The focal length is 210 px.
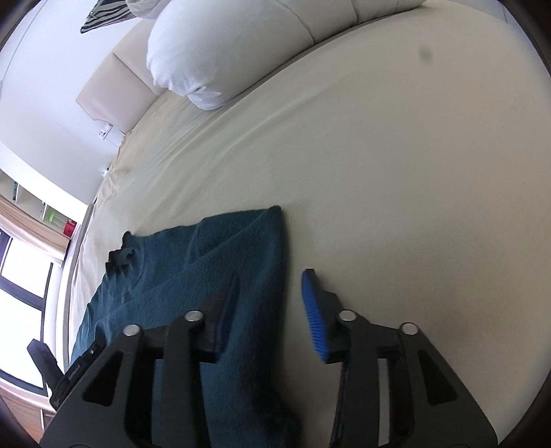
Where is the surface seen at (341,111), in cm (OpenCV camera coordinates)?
(6.8, -10.1, 16.5)

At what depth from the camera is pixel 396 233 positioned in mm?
102

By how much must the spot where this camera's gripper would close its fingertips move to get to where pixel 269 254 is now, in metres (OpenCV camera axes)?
(0.001, -0.015, 0.008)

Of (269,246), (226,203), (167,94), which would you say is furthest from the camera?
(167,94)

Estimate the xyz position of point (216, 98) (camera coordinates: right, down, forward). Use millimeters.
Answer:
(-77, -193, 282)

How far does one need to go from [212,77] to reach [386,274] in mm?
313

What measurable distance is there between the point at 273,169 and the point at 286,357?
0.143m

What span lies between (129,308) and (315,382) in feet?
0.768

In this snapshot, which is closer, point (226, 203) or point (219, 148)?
point (226, 203)

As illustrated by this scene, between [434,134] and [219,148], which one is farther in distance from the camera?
[219,148]

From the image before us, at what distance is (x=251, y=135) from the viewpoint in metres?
0.220

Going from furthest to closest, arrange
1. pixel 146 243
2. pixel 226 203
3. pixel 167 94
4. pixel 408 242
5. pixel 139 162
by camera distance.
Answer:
pixel 167 94 > pixel 139 162 > pixel 146 243 > pixel 226 203 > pixel 408 242

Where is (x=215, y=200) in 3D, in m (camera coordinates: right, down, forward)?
(-0.050, -0.022, 0.201)

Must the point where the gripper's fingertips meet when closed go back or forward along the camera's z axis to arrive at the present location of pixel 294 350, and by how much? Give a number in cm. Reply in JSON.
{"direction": "back", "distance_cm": 2.6}

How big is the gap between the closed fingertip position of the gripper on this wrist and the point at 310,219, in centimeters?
4.8

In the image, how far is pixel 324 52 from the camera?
228 mm

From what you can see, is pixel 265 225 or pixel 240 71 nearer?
pixel 265 225

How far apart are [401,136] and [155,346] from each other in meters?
0.188

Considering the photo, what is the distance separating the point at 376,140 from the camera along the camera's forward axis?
0.133m

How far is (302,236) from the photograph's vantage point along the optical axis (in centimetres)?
13.4

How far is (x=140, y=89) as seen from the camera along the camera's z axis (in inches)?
43.18

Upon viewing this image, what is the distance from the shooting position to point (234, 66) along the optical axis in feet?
0.791

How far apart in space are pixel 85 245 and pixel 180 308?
73.8 centimetres

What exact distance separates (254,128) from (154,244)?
18.0 centimetres

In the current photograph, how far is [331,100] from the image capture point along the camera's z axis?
0.178 metres

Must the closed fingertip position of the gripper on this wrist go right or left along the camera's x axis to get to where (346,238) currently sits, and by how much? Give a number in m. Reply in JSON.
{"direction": "right", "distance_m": 0.046}

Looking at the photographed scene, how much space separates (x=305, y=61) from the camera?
240 mm
